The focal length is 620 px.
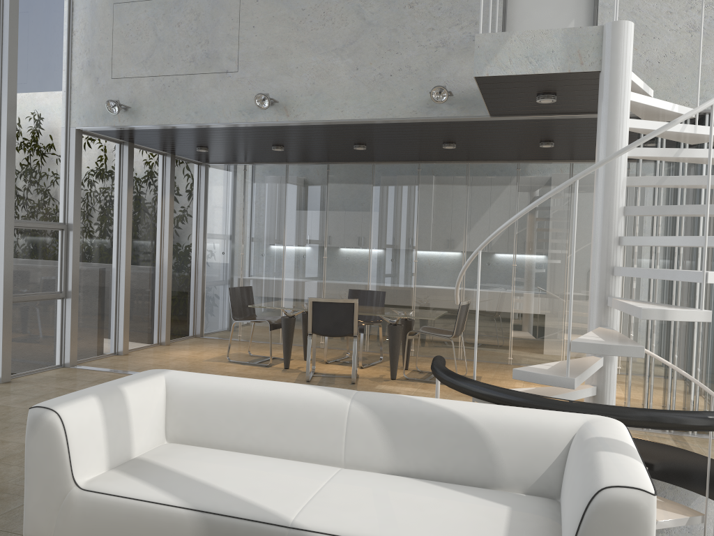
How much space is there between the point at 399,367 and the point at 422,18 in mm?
4088

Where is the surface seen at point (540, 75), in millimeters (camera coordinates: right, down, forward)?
(1269, -1327, 4270)

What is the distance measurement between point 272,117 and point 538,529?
15.8 feet

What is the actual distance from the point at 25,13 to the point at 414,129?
164 inches

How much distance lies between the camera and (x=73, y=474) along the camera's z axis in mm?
2706

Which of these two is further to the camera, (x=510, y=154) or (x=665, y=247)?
(x=510, y=154)

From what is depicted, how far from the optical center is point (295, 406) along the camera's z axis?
10.4 feet

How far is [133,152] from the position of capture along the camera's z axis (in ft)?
25.9

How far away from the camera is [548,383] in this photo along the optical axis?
3.40 meters

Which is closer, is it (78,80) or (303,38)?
(303,38)

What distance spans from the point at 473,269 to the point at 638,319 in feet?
9.70

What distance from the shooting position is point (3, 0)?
6.02 meters

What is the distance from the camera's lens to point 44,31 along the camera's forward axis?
6.58m

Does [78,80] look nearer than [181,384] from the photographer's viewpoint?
No

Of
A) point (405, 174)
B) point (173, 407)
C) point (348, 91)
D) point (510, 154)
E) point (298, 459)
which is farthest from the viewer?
point (405, 174)

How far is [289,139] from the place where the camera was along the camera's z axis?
7.13 meters

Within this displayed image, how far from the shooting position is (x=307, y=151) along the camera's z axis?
26.3 ft

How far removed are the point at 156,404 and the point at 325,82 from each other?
380 centimetres

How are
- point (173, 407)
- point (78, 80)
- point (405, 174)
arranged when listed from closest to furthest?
point (173, 407)
point (78, 80)
point (405, 174)

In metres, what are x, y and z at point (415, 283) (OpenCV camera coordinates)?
(0.82, 0.22, 8.57)

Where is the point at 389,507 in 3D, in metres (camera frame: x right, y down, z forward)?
(0.13, 0.99, 2.56)

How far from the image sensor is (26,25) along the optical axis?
6.34 metres

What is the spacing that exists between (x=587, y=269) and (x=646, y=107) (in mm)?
3826
